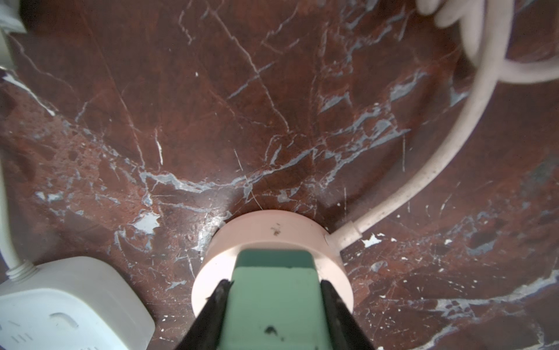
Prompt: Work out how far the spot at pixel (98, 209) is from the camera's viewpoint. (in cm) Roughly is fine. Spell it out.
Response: Fourteen centimetres

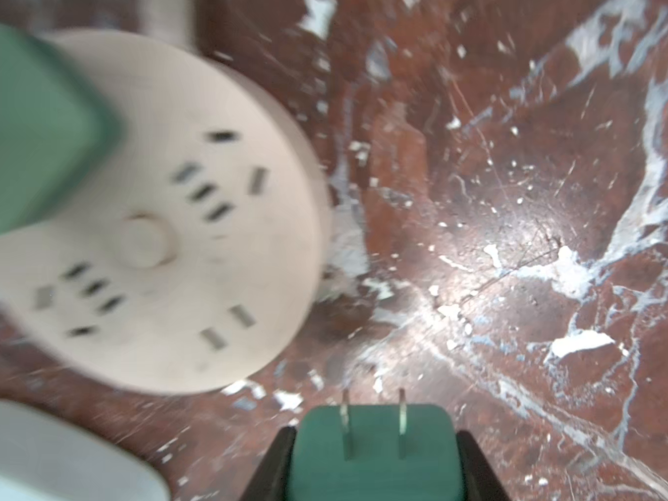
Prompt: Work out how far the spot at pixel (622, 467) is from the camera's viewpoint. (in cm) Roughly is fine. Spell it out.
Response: Fifteen centimetres

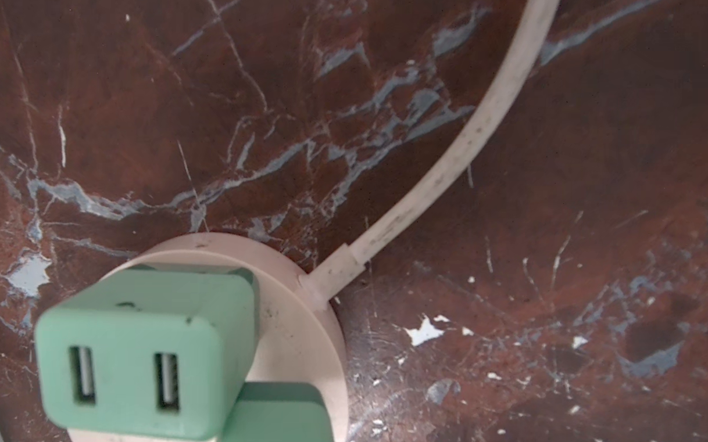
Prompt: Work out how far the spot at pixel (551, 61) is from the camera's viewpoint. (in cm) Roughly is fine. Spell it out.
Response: Fourteen centimetres

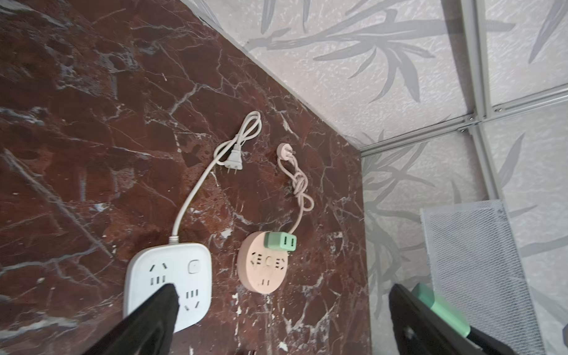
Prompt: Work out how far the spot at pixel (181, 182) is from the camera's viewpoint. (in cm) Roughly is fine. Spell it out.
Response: Thirty-three centimetres

